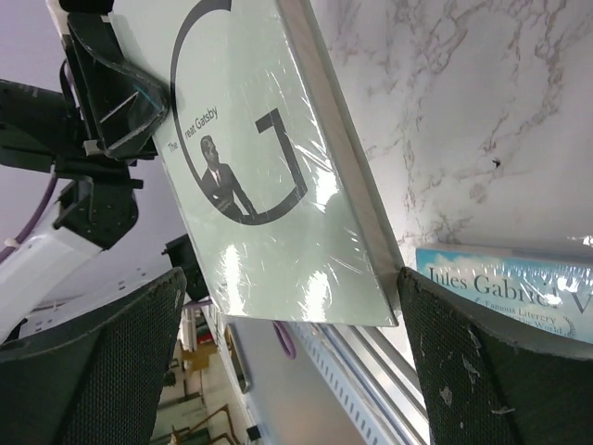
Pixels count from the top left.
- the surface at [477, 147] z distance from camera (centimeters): 22.9
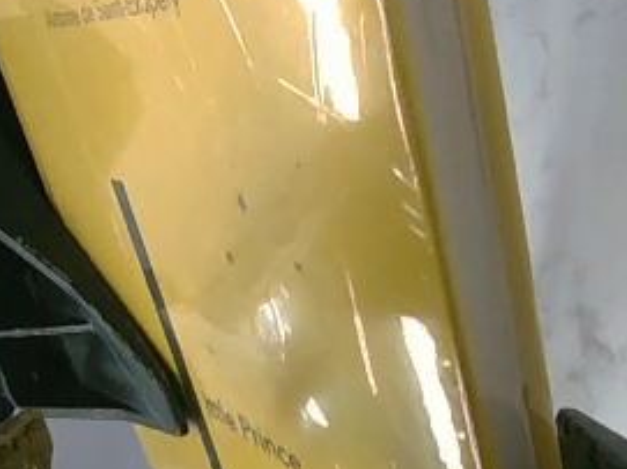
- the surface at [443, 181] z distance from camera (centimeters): 10.1
